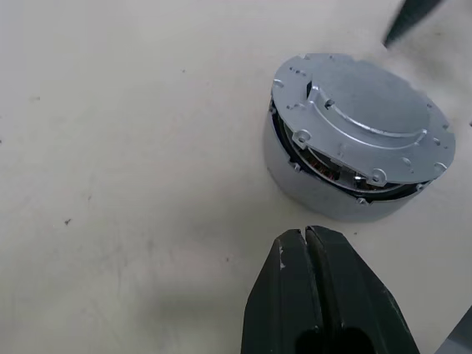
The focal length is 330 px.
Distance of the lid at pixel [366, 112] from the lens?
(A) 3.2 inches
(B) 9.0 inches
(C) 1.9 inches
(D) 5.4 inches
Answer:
(D) 5.4 inches
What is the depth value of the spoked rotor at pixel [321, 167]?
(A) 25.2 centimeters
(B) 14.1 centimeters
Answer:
(B) 14.1 centimeters
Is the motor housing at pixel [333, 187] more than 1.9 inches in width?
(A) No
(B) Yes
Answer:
(B) Yes
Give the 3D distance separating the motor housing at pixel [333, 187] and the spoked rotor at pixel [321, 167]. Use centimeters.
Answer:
1.1 centimeters.
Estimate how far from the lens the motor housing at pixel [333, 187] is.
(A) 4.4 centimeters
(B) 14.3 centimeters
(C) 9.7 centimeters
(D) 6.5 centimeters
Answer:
(B) 14.3 centimeters
